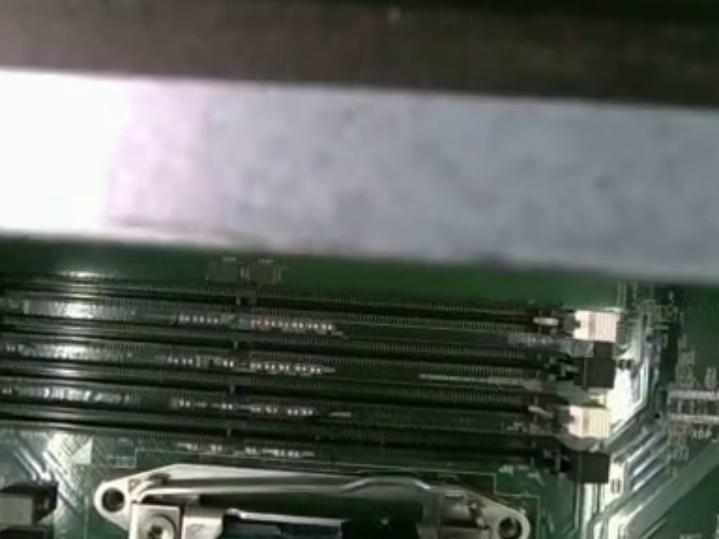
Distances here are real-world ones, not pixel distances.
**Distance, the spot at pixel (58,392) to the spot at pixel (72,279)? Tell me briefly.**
They're about 27 millimetres apart.

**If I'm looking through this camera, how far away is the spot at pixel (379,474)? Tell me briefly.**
Looks like 174 millimetres.

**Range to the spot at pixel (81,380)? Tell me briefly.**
The camera is 175 millimetres from the spot at pixel (81,380).

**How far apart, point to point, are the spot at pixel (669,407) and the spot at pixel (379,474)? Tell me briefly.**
71 millimetres or so.

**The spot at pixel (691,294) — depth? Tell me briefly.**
Depth: 179 millimetres.

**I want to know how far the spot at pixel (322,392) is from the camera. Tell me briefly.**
175 millimetres, roughly.

